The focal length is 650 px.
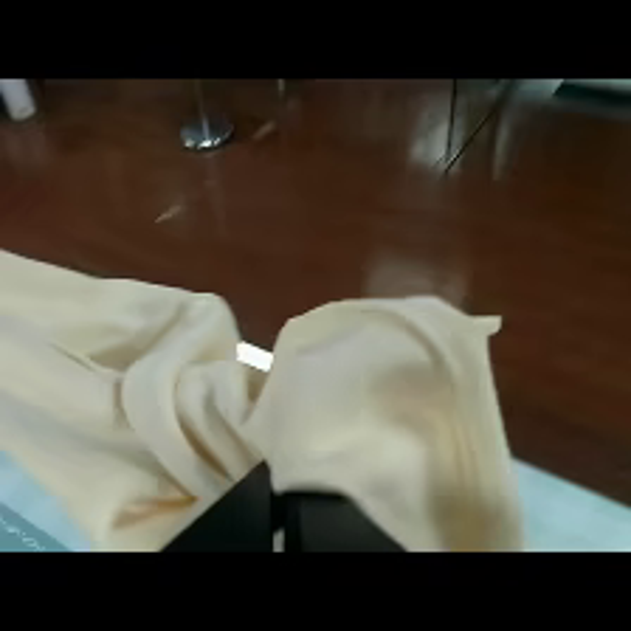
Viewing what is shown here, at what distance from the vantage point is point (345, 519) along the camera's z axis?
5.77 inches

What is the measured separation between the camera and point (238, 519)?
14.7cm

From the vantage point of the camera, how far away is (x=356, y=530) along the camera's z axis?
0.141 meters
